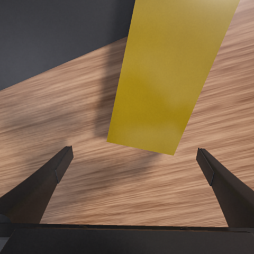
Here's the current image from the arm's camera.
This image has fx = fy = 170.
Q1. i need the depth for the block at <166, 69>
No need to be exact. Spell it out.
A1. ninety-six millimetres

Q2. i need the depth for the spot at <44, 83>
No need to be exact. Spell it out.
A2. one hundred forty-one millimetres

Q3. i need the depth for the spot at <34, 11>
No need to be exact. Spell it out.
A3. one hundred seventeen millimetres

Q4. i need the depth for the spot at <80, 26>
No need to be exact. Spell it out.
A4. one hundred twenty millimetres

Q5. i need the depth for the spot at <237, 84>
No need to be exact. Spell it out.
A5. one hundred thirty-five millimetres

